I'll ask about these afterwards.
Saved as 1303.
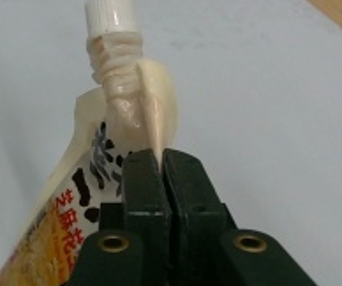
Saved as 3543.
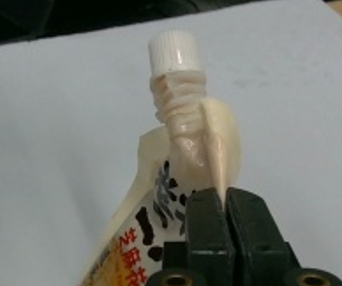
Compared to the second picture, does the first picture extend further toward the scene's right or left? right
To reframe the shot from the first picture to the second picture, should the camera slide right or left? left
